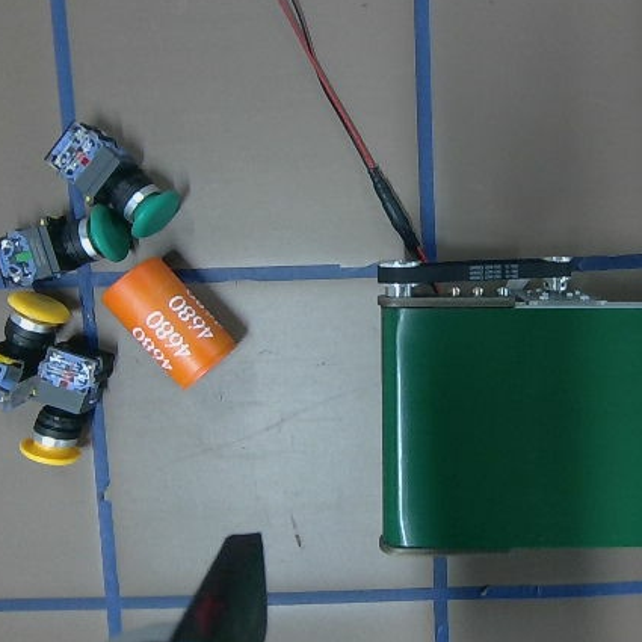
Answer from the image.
Compared with the fingertips, the conveyor belt sits off to the side by 12.2 cm right.
Counting only the direction the gripper points, the conveyor belt is ahead of the jaw tips by 26.1 cm.
